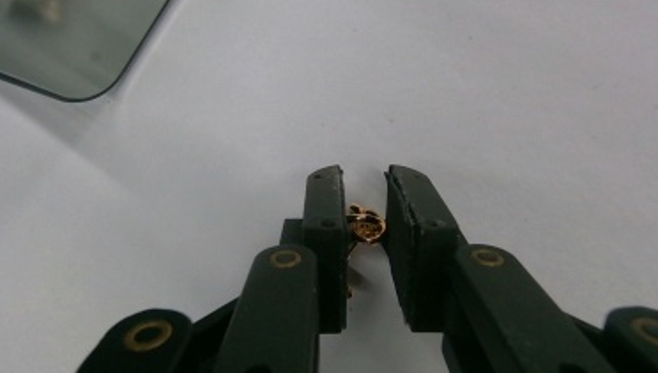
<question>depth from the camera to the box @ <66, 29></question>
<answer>I'd estimate 132 mm.</answer>
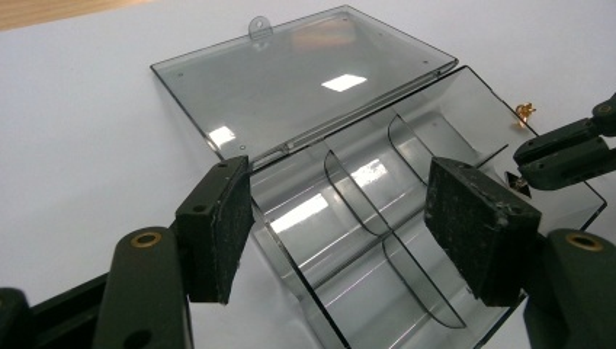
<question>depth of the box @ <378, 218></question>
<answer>I'd estimate 178 mm.</answer>
